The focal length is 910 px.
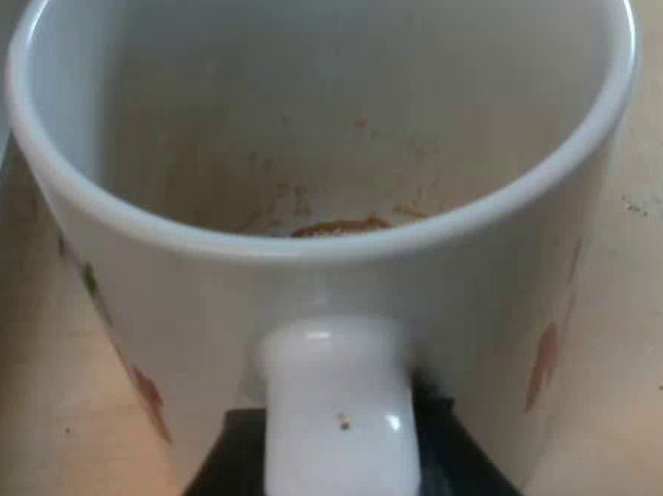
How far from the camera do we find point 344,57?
6.53 inches

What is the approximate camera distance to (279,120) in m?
0.17

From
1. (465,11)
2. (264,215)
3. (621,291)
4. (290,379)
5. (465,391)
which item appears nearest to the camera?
(290,379)

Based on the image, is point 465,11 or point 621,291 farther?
point 621,291

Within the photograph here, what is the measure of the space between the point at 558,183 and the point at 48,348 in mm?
139

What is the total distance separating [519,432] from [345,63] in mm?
72

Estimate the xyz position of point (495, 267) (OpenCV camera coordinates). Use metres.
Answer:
(0.020, 0.002, 0.110)

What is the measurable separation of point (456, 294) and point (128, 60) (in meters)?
0.07

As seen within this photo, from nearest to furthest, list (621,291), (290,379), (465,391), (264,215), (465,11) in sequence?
(290,379) < (465,391) < (465,11) < (264,215) < (621,291)

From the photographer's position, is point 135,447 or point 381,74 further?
point 135,447

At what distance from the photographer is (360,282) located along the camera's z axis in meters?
0.10

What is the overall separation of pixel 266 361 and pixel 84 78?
60 mm

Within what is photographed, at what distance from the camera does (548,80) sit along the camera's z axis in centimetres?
14.6

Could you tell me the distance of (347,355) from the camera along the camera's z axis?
0.10 meters

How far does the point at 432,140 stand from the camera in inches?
6.82

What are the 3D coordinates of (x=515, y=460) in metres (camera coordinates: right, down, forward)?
(0.032, 0.037, 0.160)

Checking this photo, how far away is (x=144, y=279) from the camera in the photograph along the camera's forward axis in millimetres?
110

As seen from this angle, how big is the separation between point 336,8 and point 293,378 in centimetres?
8.1

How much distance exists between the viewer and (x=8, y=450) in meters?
0.19

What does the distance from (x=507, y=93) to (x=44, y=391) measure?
0.12 m

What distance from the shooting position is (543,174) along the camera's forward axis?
0.11m

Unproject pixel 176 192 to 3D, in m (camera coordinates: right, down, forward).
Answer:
(-0.028, -0.010, 0.167)

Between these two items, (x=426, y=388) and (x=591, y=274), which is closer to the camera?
(x=426, y=388)
